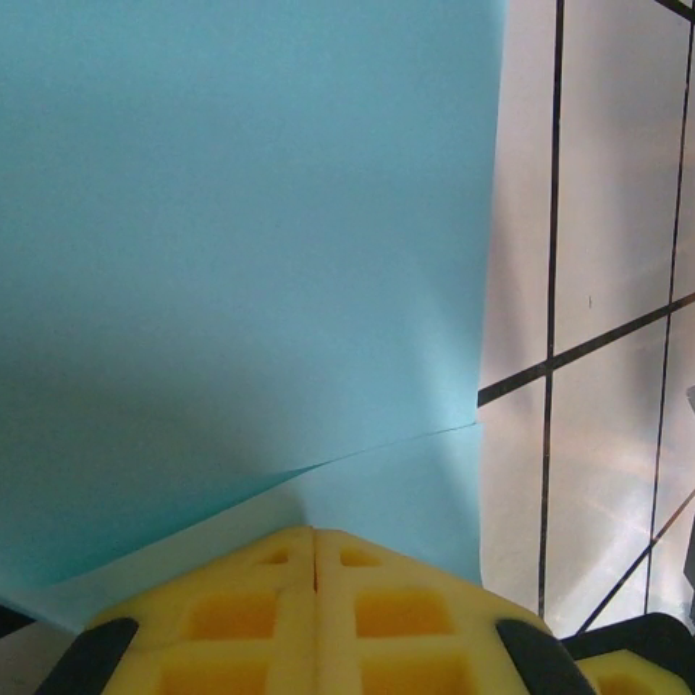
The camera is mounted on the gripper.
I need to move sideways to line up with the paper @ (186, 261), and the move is 1.6cm to the left.
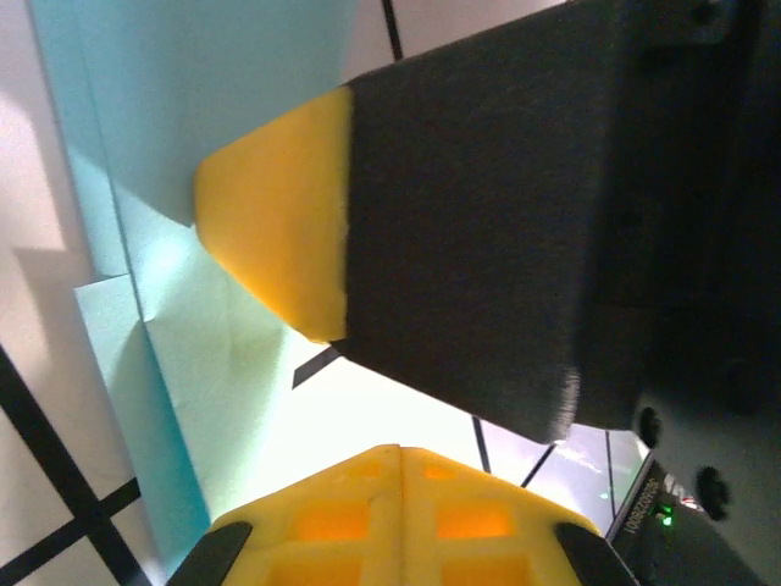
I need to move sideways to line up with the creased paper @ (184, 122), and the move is 3.7cm to the left.
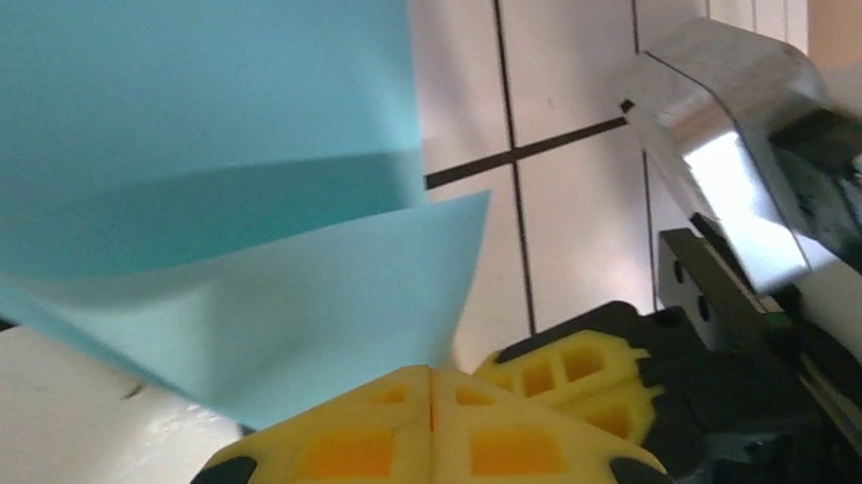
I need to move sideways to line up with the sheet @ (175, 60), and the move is 4.4cm to the left.
